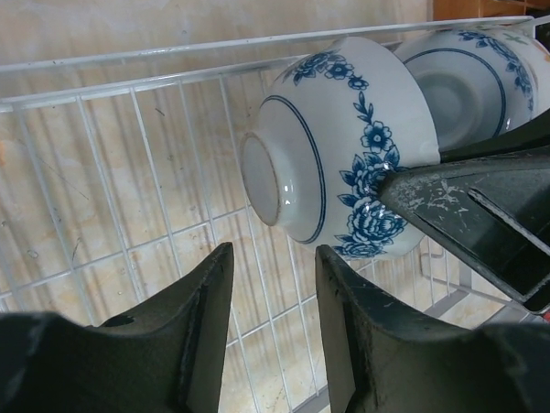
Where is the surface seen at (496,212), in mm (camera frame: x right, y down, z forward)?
(87, 3, 140)

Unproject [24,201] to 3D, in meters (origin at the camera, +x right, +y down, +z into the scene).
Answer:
(-0.144, -0.003, 0.202)

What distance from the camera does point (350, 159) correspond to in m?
0.138

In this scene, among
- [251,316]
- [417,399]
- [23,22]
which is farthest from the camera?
[251,316]

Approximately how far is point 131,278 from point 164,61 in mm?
146

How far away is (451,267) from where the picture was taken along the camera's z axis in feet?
1.465

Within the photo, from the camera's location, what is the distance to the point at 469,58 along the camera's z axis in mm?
208

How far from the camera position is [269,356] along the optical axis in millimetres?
315

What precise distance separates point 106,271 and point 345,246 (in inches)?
6.34

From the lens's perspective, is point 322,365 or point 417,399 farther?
point 322,365

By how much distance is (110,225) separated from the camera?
9.02 inches

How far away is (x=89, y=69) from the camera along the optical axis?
0.211 m

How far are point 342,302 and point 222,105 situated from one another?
20.5 cm

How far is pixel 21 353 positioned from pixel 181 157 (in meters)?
0.226

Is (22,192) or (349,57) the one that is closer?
(349,57)

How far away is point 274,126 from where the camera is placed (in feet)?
0.524

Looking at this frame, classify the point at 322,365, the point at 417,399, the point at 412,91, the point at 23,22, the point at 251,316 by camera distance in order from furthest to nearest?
the point at 322,365 → the point at 251,316 → the point at 23,22 → the point at 412,91 → the point at 417,399

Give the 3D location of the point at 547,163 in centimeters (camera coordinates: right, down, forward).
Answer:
(10.3, -1.6, 13.5)

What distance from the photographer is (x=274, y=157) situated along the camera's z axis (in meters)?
0.154

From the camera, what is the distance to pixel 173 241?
0.822 ft

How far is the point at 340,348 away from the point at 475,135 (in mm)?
172

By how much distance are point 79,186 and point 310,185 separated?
5.91 inches

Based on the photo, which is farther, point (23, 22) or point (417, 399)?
point (23, 22)
